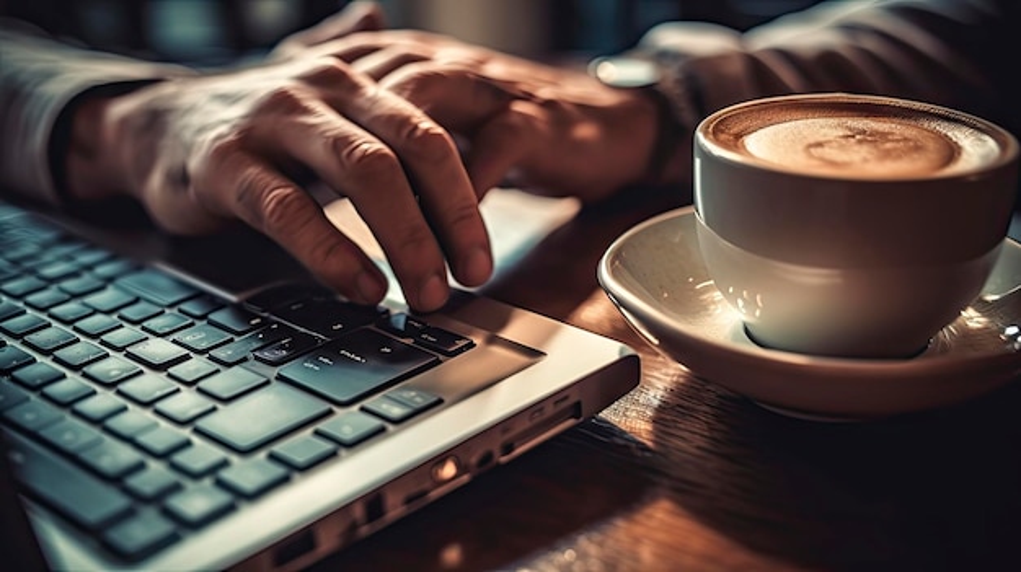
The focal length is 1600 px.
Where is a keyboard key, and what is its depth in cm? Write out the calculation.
Position in the image: (356, 367)
Edges: (281, 378), (434, 356)
Size in the image = sqrt((434 - 281)^2 + (378 - 356)^2) = 155 px
Physical size: about 4.4 cm
Depth = focal length * physical size / size in the image = 1600 * 4.4 / 155 = 45.4 cm
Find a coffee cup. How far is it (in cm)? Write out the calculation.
Position in the image: (850, 217)
Edges: (697, 224), (1010, 217)
Size in the image = sqrt((1010 - 697)^2 + (224 - 217)^2) = 313 px
Physical size: about 8.5 cm
Depth = focal length * physical size / size in the image = 1600 * 8.5 / 313 = 43.5 cm
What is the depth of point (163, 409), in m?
0.431
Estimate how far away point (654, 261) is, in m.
0.509
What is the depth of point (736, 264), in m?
0.448
